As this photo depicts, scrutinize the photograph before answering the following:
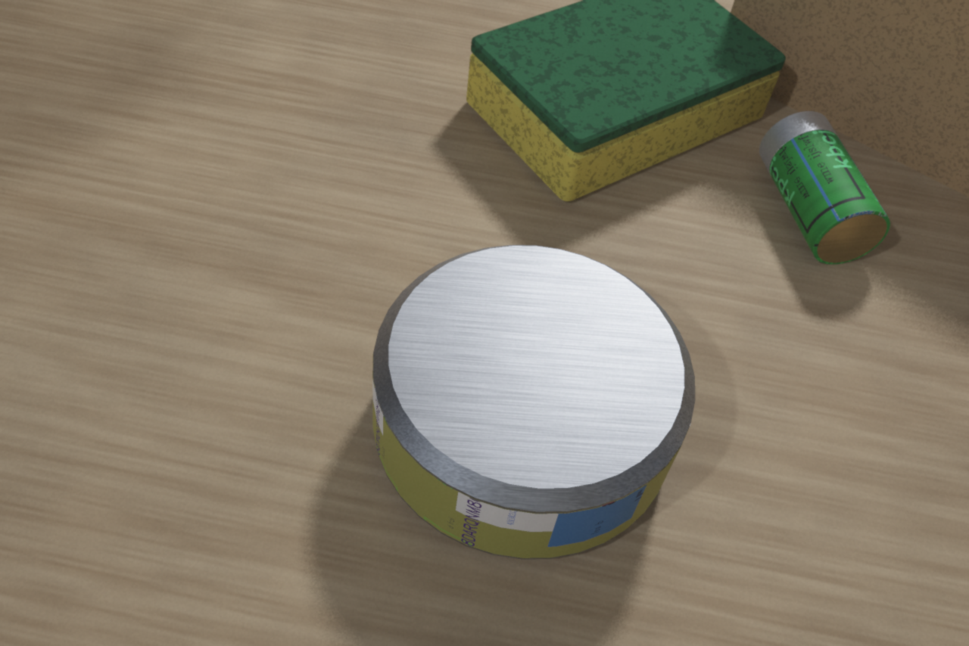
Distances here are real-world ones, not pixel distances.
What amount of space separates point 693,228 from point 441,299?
0.12 m

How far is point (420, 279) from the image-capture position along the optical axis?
0.26 meters

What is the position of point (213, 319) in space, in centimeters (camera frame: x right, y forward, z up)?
(-8.2, 28.5, 0.1)

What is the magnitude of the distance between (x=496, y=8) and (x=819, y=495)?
0.24 meters

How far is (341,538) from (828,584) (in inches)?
5.09

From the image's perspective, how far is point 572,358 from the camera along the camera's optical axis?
0.24 meters

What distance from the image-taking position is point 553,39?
33.8cm

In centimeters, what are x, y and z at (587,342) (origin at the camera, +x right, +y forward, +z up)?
(2.7, 24.8, -0.5)

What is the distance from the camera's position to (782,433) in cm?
27.8

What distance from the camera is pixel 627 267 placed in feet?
1.03

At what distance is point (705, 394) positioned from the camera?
0.932 ft

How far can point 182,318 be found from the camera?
284 millimetres

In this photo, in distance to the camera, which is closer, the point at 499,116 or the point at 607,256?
the point at 607,256

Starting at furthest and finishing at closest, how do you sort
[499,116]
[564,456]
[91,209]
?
[499,116]
[91,209]
[564,456]

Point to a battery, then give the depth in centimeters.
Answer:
[823, 188], 31.1 centimeters

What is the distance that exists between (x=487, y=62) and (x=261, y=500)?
17.2 centimetres

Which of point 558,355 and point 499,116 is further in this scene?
point 499,116

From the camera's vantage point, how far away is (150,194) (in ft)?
1.03
